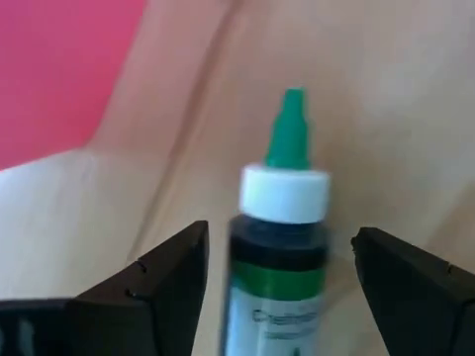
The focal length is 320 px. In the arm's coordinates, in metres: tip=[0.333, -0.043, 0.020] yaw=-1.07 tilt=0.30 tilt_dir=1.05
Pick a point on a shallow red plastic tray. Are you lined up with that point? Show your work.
Shallow red plastic tray: pixel (26, 80)
Where the gripper would land: (285, 237)
Gap right in the image: about -0.072 m
Gap up in the image: about 0.050 m
Image right, in the arm's axes = (cos(yaw), sin(yaw)) = (cos(-1.07), sin(-1.07)) = (0.480, -0.877)
Image up, in the arm's axes = (-sin(yaw), cos(yaw)) = (0.877, 0.480)
Move = gap right * image right + gap up * image up = -0.072 * (0.480, -0.877) + 0.050 * (0.877, 0.480) = (0.009, 0.087) m
Target = tip + move = (0.333, -0.043) + (0.009, 0.087) = (0.342, 0.044) m
Distance to move = sqrt(0.009^2 + 0.087^2) = 0.087 m
Lined up (within 0.02 m)? 0.087 >= 0.02, so no
